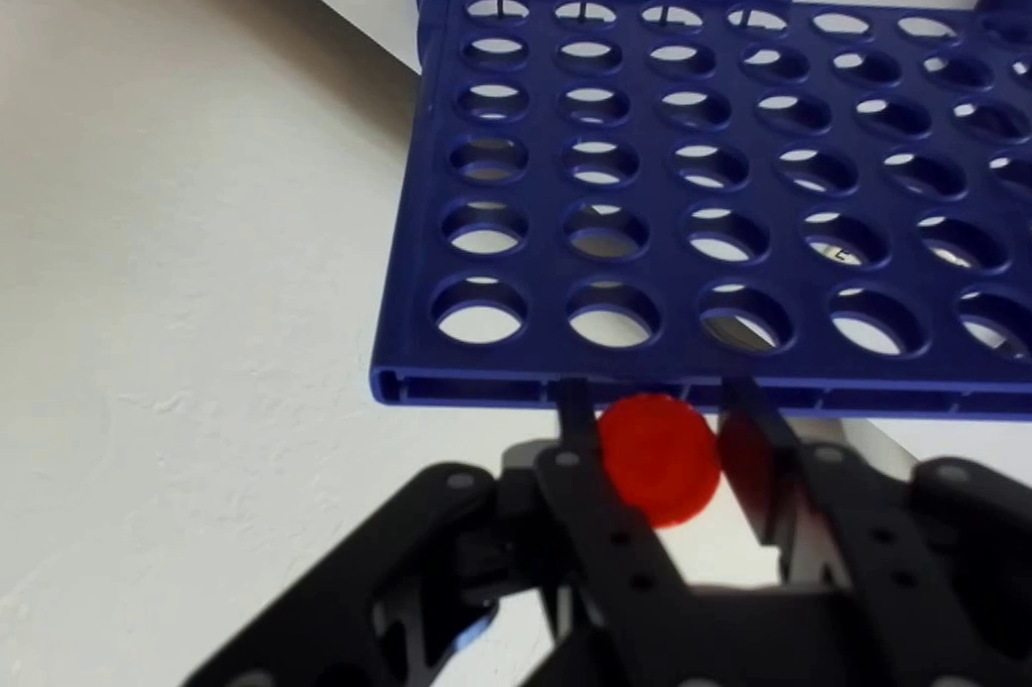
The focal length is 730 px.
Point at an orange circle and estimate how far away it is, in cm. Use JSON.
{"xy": [658, 440], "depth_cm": 15.7}
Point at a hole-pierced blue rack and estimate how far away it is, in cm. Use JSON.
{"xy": [813, 197], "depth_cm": 21.6}
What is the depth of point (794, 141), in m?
0.233
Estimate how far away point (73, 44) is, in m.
0.289
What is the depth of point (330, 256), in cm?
34.0
